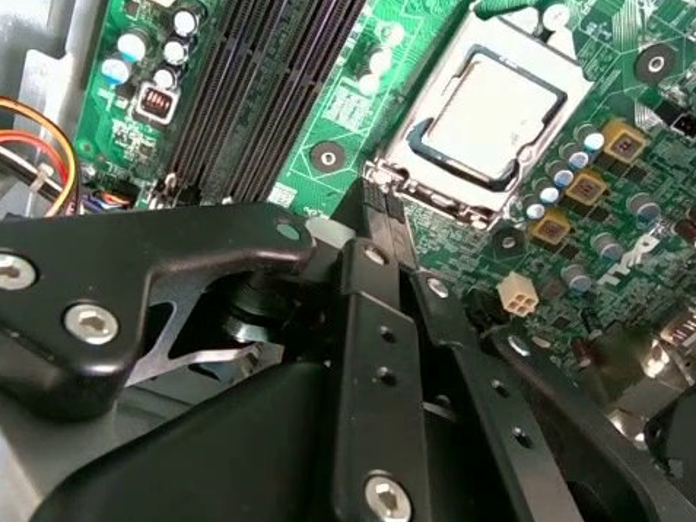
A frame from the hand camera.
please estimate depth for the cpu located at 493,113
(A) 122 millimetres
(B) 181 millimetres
B
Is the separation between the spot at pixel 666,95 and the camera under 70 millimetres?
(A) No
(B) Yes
A
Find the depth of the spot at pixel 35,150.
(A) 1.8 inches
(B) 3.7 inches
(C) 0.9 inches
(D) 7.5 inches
D
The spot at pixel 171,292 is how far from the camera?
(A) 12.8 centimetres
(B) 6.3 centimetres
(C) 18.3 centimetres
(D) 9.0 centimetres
D
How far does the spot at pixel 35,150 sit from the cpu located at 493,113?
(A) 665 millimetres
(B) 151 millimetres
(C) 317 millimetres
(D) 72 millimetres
B
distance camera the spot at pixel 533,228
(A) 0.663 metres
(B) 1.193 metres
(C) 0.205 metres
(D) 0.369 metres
C
